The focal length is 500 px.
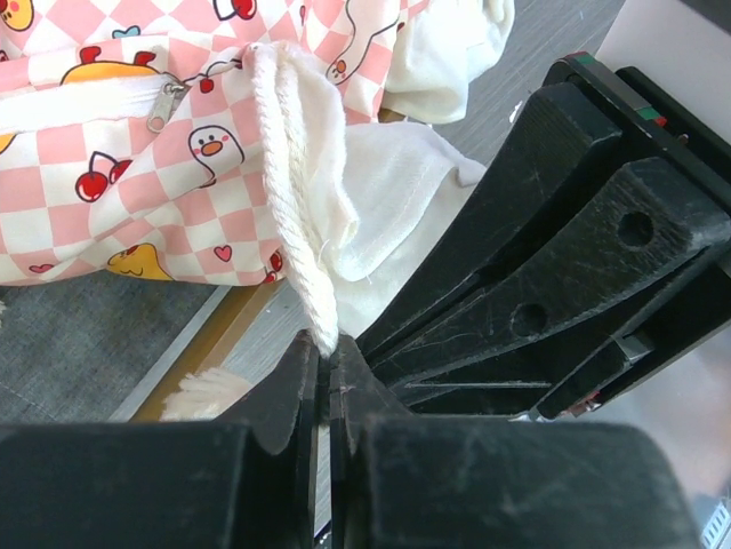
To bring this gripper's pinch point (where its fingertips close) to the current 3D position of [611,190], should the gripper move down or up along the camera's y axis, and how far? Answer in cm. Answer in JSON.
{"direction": "up", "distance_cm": 3.7}

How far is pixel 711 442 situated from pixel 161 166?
798 millimetres

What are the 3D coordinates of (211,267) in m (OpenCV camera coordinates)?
(-0.074, -0.004, 0.232)

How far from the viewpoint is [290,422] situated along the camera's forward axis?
2.97 inches

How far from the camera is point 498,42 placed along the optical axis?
344 millimetres

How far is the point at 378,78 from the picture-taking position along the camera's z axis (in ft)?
0.780

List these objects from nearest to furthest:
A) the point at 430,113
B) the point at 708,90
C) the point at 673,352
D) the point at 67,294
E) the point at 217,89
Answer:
1. the point at 708,90
2. the point at 673,352
3. the point at 217,89
4. the point at 67,294
5. the point at 430,113

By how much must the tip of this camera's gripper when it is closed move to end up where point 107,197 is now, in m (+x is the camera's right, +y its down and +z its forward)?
(-0.089, -0.050, 0.041)

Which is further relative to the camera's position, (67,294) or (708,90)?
(67,294)

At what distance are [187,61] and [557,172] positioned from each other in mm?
148

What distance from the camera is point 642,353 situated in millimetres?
144

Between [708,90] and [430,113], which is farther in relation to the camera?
[430,113]

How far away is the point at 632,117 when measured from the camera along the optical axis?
116mm

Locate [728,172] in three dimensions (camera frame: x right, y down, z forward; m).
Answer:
(0.078, -0.022, 0.112)

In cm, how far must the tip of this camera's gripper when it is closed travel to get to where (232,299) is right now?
14.9

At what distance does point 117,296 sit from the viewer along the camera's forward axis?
0.263 metres

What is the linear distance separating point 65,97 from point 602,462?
0.691ft

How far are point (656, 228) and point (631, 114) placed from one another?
0.030 metres

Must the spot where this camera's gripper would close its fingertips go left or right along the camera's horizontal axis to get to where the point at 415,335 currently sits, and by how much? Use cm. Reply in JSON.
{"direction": "right", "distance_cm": 2.8}

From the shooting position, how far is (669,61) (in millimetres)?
117

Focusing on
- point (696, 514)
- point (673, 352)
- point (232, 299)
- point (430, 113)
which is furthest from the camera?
point (696, 514)

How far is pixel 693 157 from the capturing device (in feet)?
0.362

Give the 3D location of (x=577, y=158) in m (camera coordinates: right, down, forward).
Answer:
(0.048, -0.026, 0.116)

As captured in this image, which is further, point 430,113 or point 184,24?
point 430,113

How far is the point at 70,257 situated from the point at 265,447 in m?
0.199

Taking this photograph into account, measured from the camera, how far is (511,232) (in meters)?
0.130

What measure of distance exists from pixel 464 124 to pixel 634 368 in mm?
349
